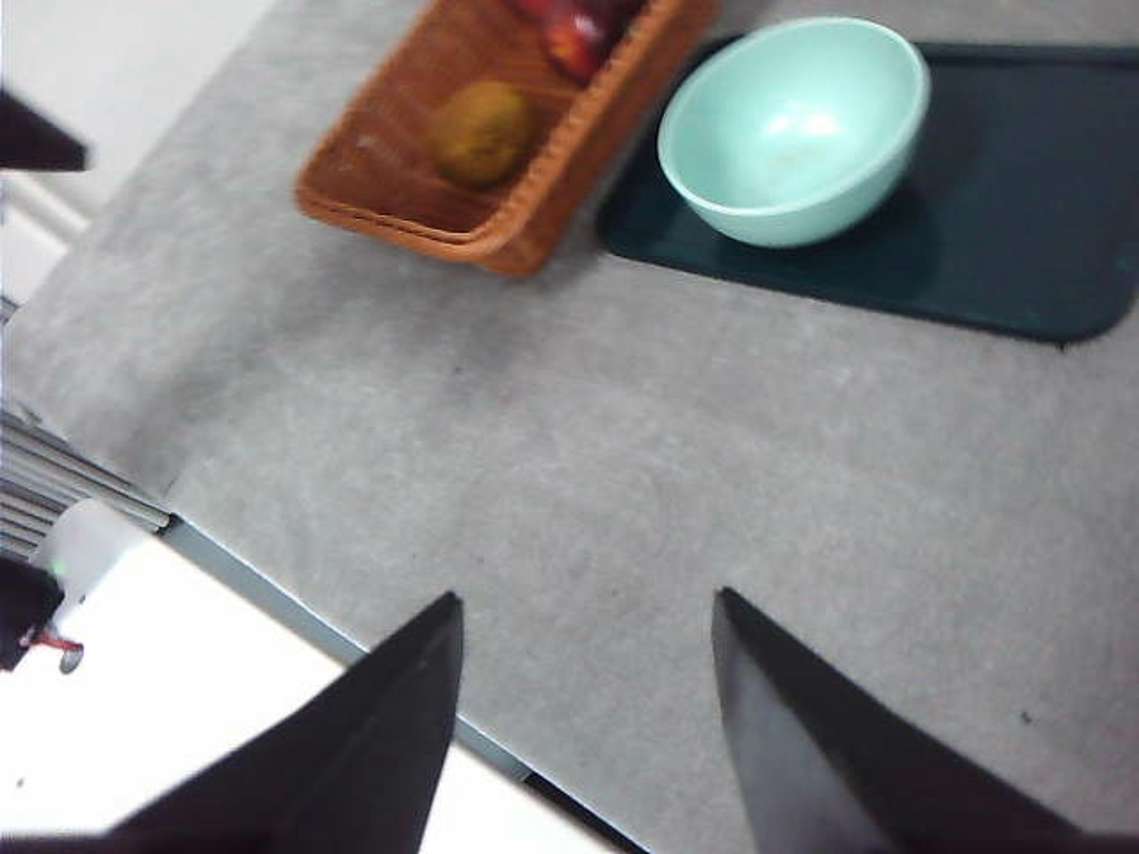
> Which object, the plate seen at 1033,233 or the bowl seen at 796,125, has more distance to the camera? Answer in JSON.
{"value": "bowl"}
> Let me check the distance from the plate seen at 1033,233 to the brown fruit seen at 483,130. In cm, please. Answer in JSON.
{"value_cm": 30.1}
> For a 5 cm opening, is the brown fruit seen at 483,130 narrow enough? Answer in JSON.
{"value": false}
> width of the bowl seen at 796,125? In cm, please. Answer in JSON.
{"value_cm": 11.9}
